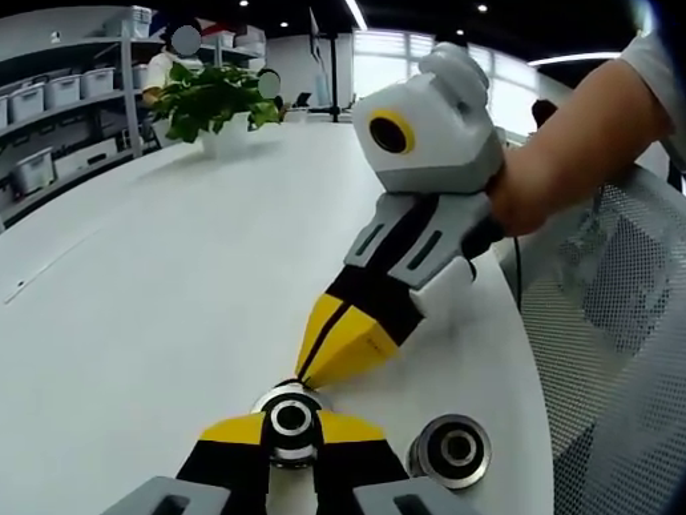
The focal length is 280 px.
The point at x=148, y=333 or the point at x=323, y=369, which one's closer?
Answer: The point at x=323, y=369 sits closer.
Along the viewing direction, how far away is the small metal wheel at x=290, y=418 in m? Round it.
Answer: Close to 0.12 m.
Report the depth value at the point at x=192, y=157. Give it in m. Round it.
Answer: Maybe 0.75 m.
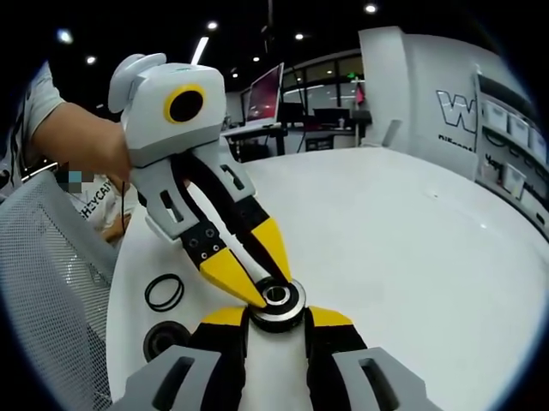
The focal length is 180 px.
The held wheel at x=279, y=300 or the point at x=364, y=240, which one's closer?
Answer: The held wheel at x=279, y=300 sits closer.
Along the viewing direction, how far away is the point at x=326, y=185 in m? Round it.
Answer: Close to 0.34 m.
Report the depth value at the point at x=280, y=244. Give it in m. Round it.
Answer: Maybe 0.13 m.
